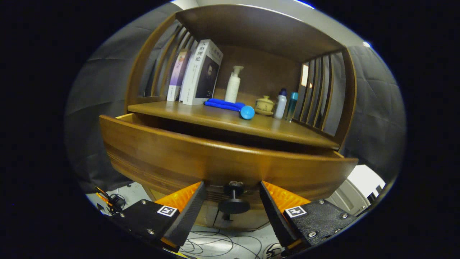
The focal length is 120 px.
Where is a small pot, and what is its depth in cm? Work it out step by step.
Pixel: (264, 104)
Opposite edges: (255, 100), (274, 105)
Apparent size = sqrt((274 - 255)^2 + (105 - 100)^2) = 20 px
True size: about 7.0 cm
Depth = focal length * true size / apparent size = 120 * 7.0 / 20 = 42.0 cm
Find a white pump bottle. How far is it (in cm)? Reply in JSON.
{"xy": [234, 81], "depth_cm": 39.3}
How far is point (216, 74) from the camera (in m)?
0.417
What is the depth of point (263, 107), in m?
0.403
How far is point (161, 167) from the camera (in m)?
0.136
